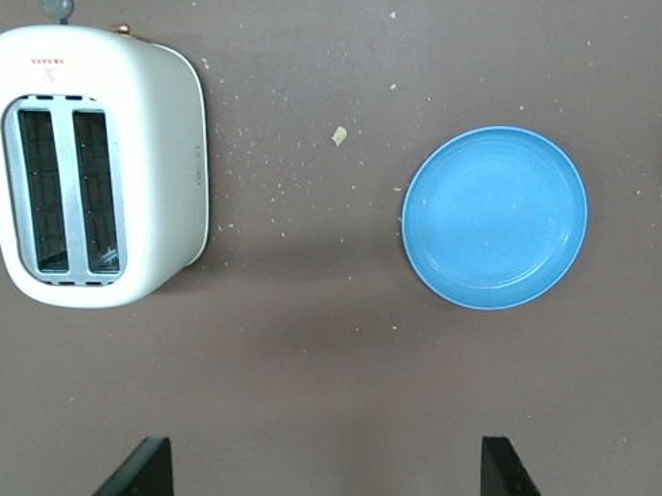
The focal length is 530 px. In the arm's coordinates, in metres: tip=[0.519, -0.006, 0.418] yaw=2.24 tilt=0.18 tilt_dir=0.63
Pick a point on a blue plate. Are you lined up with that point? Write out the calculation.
Blue plate: at (494, 210)
Spot straight below the gripper: (354, 202)
Offset right in the picture ≈ 0.153 m
Offset up in the picture ≈ -0.011 m
Picture right, in the arm's axes = (cos(yaw), sin(yaw)) = (cos(2.24), sin(2.24)) = (-0.620, 0.784)
Picture up, in the arm's axes = (-sin(yaw), cos(yaw)) = (-0.784, -0.620)
Move = offset right * picture right + offset up * picture up = 0.153 * (-0.620, 0.784) + (-0.011) * (-0.784, -0.620) = (-0.086, 0.127) m
Goal = tip + move = (0.519, -0.006) + (-0.086, 0.127) = (0.433, 0.121) m
Distance to move = sqrt((-0.086)^2 + 0.127^2) = 0.153 m
Lined up (within 0.02 m)? 0.153 >= 0.02, so no
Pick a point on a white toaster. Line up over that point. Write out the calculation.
White toaster: at (94, 132)
Spot straight below the gripper: (354, 202)
Offset right in the picture ≈ -0.207 m
Offset up in the picture ≈ 0.088 m
Picture right, in the arm's axes = (cos(yaw), sin(yaw)) = (cos(2.24), sin(2.24)) = (-0.620, 0.784)
Picture up, in the arm's axes = (-sin(yaw), cos(yaw)) = (-0.784, -0.620)
Move = offset right * picture right + offset up * picture up = -0.207 * (-0.620, 0.784) + 0.088 * (-0.784, -0.620) = (0.059, -0.217) m
Goal = tip + move = (0.519, -0.006) + (0.059, -0.217) = (0.578, -0.223) m
Distance to move = sqrt(0.059^2 + (-0.217)^2) = 0.225 m
Lined up already (within 0.02 m)? 0.225 >= 0.02, so no
